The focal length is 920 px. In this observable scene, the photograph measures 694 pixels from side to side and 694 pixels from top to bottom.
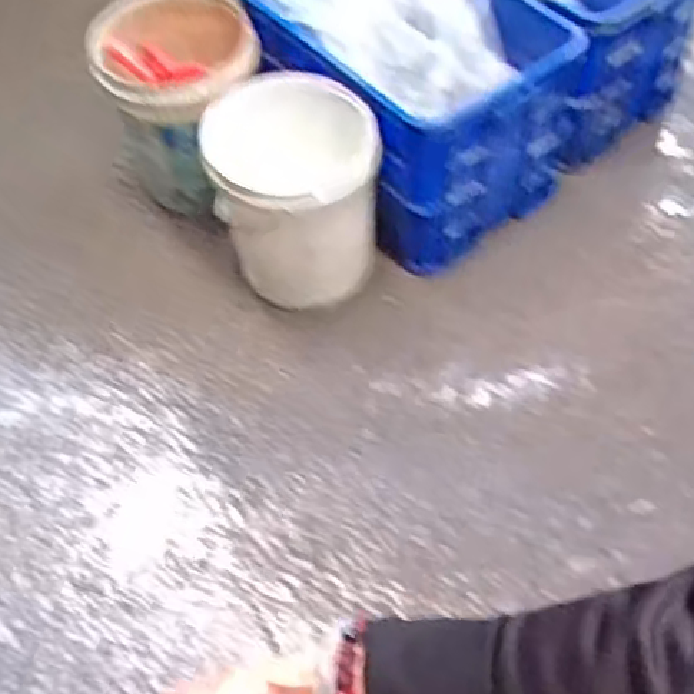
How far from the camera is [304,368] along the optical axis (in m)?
1.750

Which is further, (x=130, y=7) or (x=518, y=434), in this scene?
(x=130, y=7)

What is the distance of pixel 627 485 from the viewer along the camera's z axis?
1.567 metres

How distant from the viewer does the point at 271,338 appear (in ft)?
5.913

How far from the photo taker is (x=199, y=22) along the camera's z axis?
1.825 m

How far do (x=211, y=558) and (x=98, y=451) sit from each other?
0.306m

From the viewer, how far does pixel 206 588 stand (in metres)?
1.499

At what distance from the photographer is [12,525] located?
1.593 meters

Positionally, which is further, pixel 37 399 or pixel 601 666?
pixel 37 399

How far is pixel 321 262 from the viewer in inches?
68.50

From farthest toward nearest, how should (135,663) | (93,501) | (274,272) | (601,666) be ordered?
(274,272), (93,501), (135,663), (601,666)

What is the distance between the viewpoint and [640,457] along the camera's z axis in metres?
1.598

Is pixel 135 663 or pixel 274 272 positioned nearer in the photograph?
pixel 135 663

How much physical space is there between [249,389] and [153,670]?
0.546 meters

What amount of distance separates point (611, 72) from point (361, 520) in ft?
3.672

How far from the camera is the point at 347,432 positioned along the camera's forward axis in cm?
166.3

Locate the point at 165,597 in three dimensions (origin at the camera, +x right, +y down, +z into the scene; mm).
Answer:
(-296, 408, 1493)

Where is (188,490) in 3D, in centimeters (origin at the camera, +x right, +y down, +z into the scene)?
(-27.7, 25.1, 161.2)

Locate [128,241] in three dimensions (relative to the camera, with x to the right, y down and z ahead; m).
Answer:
(-0.445, -0.214, 1.921)

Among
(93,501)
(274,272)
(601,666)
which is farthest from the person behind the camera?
(274,272)

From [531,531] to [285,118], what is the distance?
0.826m

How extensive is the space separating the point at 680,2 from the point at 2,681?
6.157 ft

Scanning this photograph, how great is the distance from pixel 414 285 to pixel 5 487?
0.849 meters
